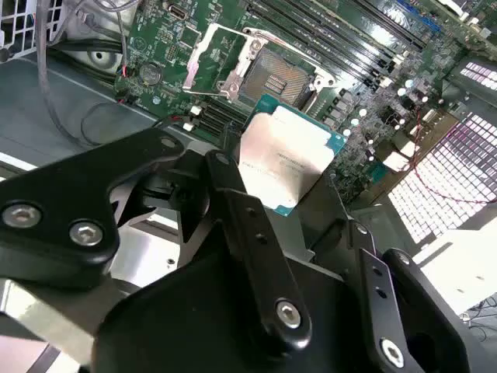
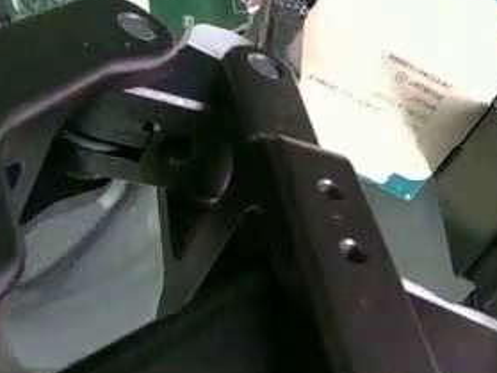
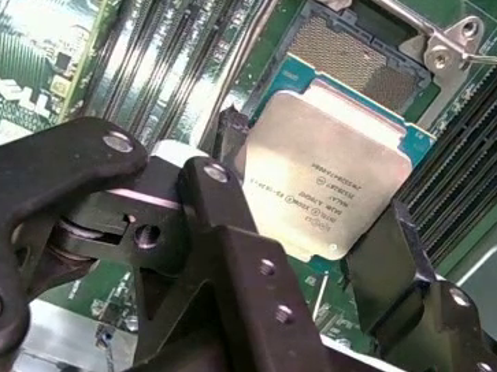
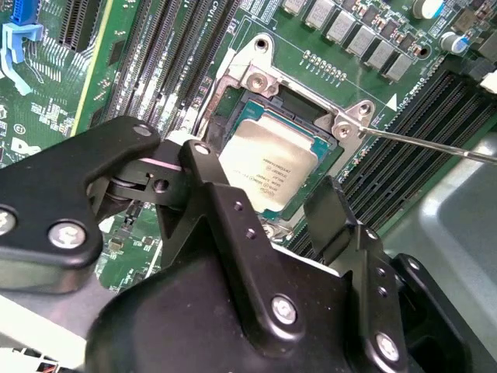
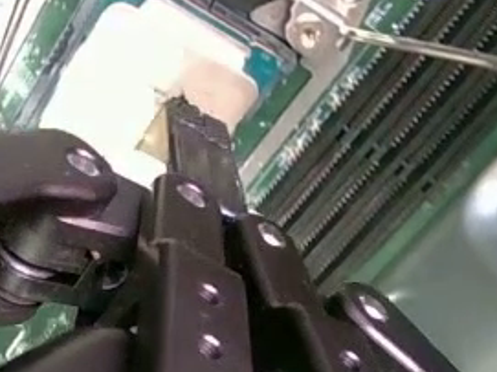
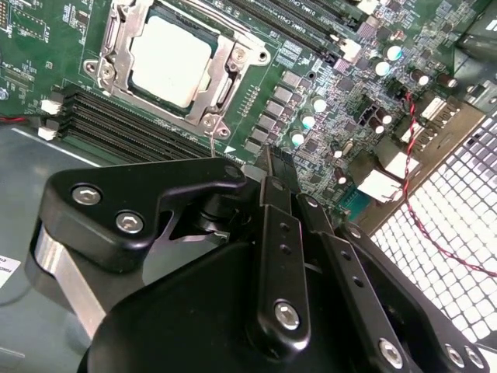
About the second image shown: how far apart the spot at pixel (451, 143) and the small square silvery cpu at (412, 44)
approximately 2.7 centimetres
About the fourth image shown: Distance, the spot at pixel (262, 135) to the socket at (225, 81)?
approximately 2.9 centimetres
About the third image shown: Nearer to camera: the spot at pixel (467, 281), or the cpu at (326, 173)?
the cpu at (326, 173)
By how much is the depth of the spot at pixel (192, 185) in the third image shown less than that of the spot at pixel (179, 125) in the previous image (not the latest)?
4.7 centimetres
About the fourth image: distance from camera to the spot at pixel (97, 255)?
approximately 6.0 centimetres
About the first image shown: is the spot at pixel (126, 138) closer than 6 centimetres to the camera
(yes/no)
no
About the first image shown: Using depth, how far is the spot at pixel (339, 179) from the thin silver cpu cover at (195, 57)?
approximately 22.1 centimetres
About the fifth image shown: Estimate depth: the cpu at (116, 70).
approximately 16.8 centimetres
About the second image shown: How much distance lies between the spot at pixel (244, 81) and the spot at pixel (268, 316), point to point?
approximately 4.3 centimetres
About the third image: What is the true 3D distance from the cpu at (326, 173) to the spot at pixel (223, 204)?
approximately 5.0 centimetres
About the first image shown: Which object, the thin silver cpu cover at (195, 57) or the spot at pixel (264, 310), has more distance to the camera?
the thin silver cpu cover at (195, 57)
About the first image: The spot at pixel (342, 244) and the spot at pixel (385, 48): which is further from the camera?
the spot at pixel (385, 48)
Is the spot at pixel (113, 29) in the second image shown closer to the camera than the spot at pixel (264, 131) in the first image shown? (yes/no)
yes
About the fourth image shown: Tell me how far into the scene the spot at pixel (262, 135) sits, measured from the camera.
approximately 14.2 centimetres
